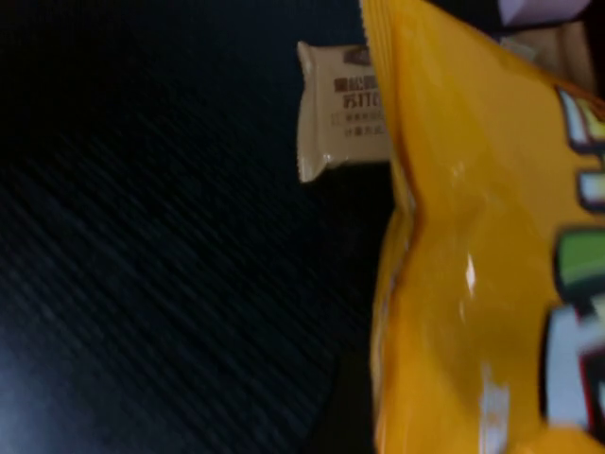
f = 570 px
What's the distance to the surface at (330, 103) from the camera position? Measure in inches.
10.2 inches
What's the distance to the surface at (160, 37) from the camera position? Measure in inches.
10.7 inches
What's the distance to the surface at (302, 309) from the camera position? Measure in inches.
10.2 inches
